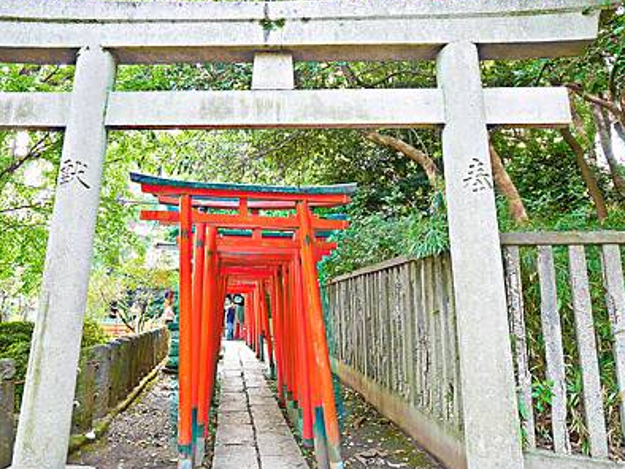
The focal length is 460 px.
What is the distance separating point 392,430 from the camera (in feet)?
20.1

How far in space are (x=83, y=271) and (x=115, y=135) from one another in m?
6.05

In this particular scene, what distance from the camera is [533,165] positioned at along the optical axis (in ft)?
28.3

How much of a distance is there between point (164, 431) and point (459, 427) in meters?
3.61

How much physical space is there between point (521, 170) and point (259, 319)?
7.56 m

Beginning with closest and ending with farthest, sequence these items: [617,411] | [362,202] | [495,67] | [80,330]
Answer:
1. [80,330]
2. [617,411]
3. [495,67]
4. [362,202]

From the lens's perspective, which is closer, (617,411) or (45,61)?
(45,61)

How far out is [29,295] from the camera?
8.15 meters

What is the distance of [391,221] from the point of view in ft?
25.6

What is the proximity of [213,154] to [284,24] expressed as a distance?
6.06 metres

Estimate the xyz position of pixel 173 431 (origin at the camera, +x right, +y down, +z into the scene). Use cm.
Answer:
(-180, 254, 578)

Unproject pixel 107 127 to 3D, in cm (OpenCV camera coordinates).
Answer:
(-149, -78, 321)

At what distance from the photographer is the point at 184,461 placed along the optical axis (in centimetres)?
386

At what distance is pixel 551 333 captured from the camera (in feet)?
13.2

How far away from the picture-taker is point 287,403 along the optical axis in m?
6.68

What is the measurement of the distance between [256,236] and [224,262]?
3.74 feet

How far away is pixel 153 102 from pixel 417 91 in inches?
74.4

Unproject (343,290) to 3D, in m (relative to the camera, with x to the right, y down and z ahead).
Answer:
(0.57, 1.09, 9.00)

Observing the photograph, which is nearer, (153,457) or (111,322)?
(153,457)

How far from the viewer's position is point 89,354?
5.74m

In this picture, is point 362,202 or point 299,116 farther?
point 362,202

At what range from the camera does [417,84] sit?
7263 mm

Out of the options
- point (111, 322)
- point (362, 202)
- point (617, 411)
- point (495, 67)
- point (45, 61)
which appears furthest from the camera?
point (111, 322)
